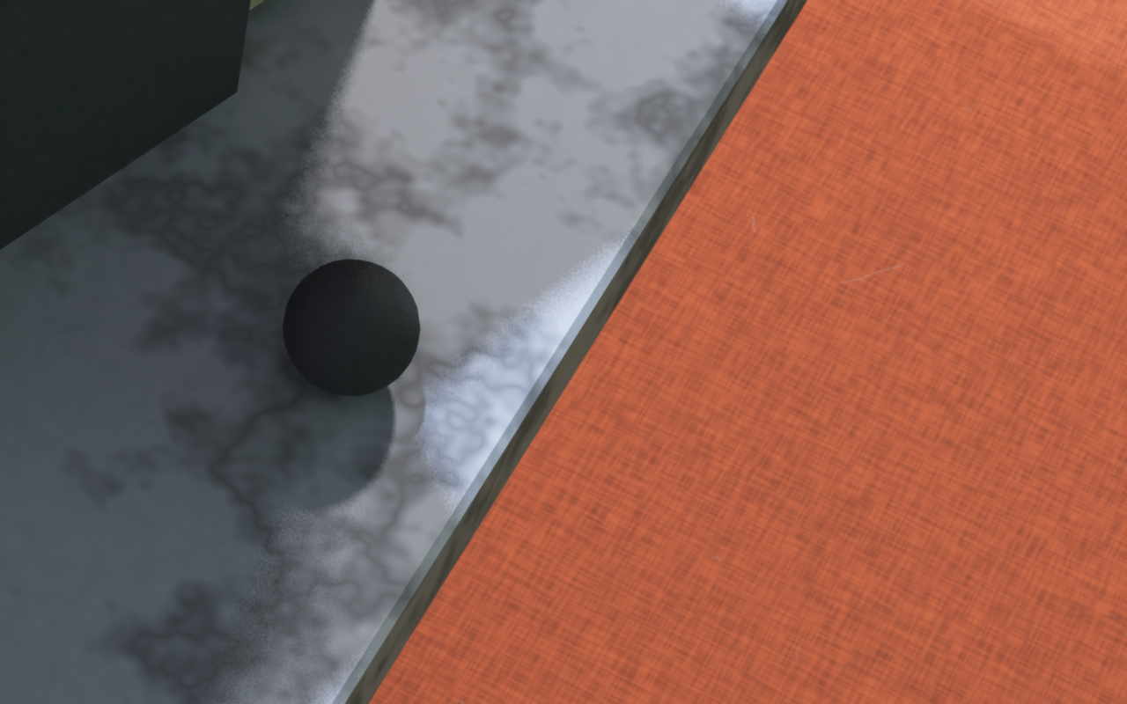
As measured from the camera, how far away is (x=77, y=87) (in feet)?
2.621

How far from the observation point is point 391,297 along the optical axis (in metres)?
0.794

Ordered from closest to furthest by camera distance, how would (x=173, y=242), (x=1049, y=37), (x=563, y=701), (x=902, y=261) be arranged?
(x=173, y=242) → (x=563, y=701) → (x=902, y=261) → (x=1049, y=37)

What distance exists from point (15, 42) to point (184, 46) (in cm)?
6.9

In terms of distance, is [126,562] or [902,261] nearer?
[126,562]

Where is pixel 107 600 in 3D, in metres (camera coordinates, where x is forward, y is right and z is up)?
(0.767, -0.099, -0.054)

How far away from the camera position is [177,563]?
2.546 feet

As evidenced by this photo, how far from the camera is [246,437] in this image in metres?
0.800

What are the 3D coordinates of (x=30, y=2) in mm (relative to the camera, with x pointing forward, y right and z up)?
(758, -115, 75)

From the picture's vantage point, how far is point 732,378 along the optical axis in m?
1.662

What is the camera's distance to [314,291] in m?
0.793

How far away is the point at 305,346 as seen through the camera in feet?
2.602

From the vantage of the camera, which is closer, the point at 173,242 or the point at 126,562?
the point at 126,562

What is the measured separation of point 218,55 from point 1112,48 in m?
1.068

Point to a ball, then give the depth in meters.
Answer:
(351,327), 0.789 meters

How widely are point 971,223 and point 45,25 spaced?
3.376 feet

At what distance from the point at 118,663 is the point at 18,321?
0.311 feet

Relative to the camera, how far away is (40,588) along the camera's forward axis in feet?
2.513
